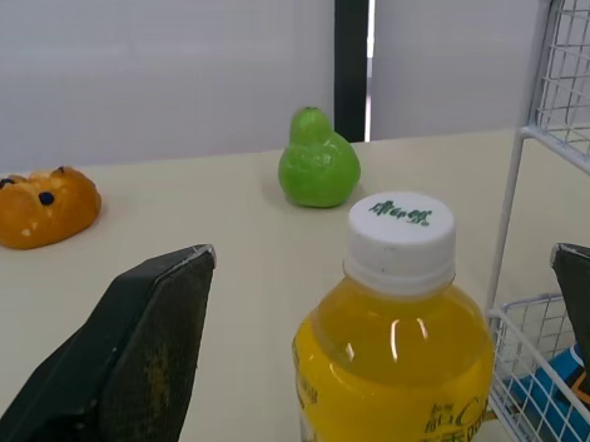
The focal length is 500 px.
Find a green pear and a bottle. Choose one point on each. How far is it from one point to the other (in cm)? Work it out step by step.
Green pear: pixel (318, 158), depth ≈ 42.7 cm
Bottle: pixel (396, 375), depth ≈ 12.9 cm
Difference in the image plane ≈ 9.6 cm
Depth difference = 42.7 − 12.9 = 29.8 cm
Total distance = √(difference in the image plane² + depth difference²) = √(9.6² + 29.8²) = 31.3 cm
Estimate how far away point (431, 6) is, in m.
0.65
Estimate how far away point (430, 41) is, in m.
0.68
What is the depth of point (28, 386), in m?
0.06
